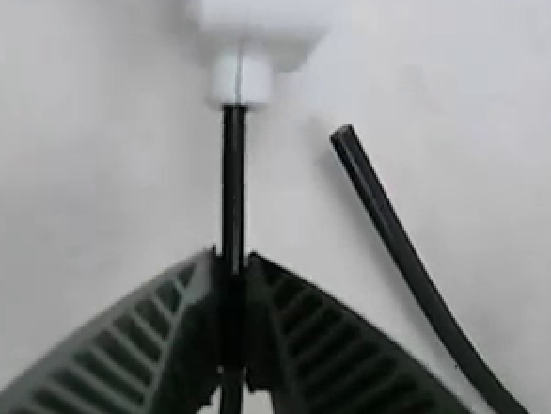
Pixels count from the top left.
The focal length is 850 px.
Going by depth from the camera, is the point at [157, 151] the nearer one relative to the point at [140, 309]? No
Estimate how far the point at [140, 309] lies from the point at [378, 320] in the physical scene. Around 68 mm.
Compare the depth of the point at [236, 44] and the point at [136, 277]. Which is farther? It would be the point at [136, 277].
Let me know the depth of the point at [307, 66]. The depth is 155 mm.
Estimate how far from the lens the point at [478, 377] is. Looks like 163 mm.
